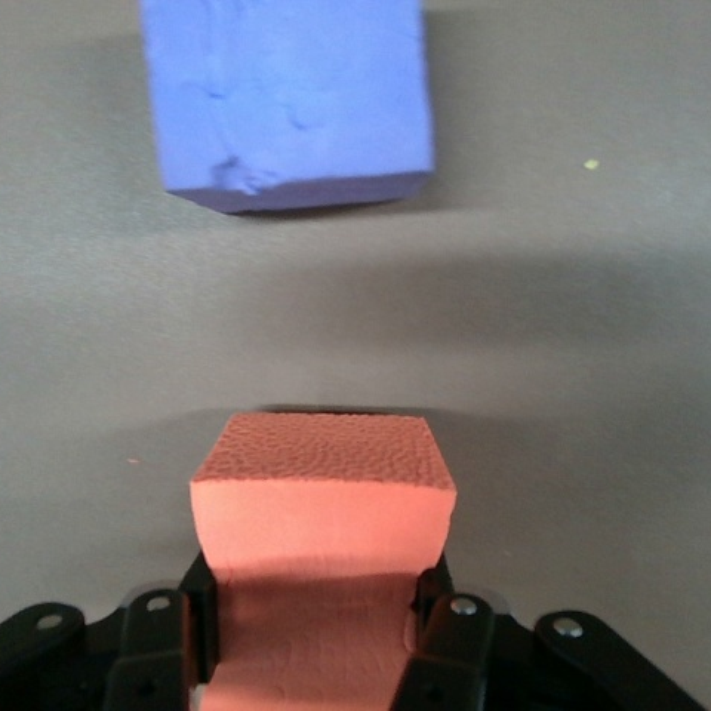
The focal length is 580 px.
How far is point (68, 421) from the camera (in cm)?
19.7
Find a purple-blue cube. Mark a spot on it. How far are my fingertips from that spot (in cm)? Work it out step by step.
Where the fingertips would meet: at (325, 578), depth: about 16.4 cm
Purple-blue cube: at (292, 102), depth: about 12.6 cm
Forward = object depth - fingertip depth = 12.6 - 16.4 = -3.8 cm
Right of the fingertips: about -0.5 cm
Down from the fingertips: about -11.9 cm
Straight-line distance = sqrt(forward^2 + right^2 + down^2) = sqrt((-3.8)^2 + (-0.5)^2 + (-11.9)^2) = 12.5 cm
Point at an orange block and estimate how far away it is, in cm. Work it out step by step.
Location: (322, 511)
Edge pixels: (208, 562), (434, 562)
Size in the image = 434 - 208 = 226 px
True size: about 5.2 cm
Depth = focal length * true size / size in the image = 580 * 5.2 / 226 = 13.3 cm
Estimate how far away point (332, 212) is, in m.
0.19
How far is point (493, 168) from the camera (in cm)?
18.5
